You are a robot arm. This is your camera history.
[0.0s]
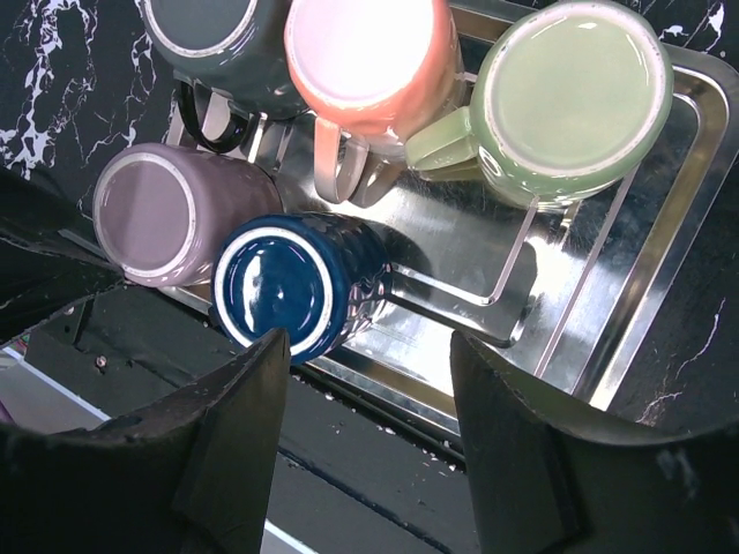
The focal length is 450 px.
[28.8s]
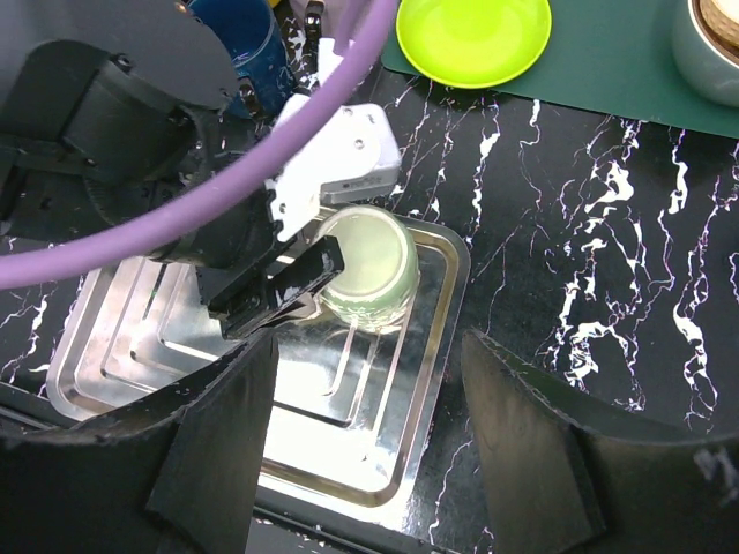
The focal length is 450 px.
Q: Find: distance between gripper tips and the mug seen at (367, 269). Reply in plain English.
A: The mug seen at (367, 269) is 17.7 cm away.
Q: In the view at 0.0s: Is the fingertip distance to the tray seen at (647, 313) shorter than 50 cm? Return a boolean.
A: True
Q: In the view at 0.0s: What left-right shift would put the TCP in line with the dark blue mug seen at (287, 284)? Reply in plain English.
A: 4.3 cm to the left, approximately.
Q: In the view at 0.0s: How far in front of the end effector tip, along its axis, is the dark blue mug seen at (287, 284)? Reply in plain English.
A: 7.0 cm from the fingertips.
